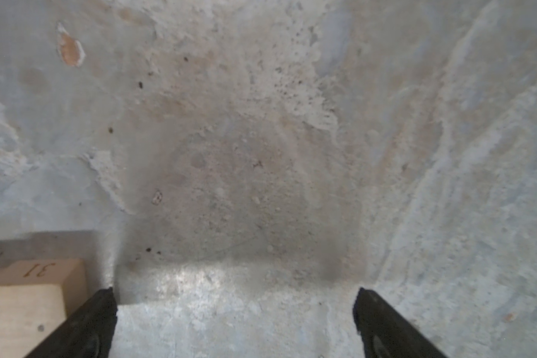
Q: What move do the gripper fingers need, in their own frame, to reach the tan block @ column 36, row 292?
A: 6.4 cm to the left, 1.2 cm up, 0.4 cm back
